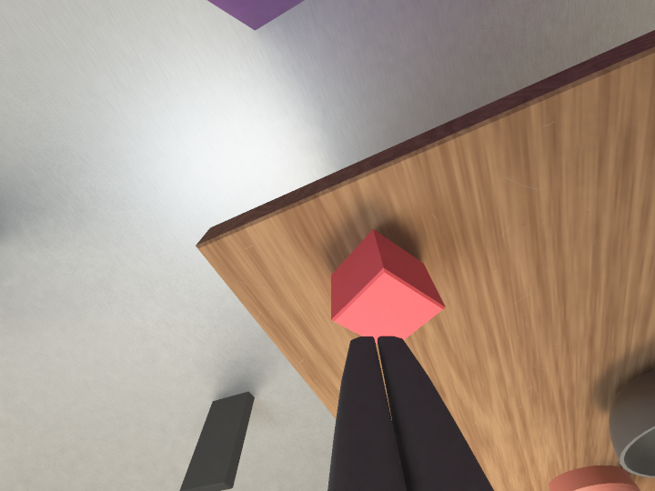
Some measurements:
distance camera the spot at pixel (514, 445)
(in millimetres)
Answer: 309 mm.
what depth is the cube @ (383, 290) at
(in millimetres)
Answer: 141 mm.
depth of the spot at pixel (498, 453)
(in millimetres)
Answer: 319 mm.
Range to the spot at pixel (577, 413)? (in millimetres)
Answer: 275 mm.
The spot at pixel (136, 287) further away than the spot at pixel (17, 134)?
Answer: Yes.
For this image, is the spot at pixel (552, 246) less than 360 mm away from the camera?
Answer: Yes.
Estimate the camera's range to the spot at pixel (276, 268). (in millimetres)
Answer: 189 mm.
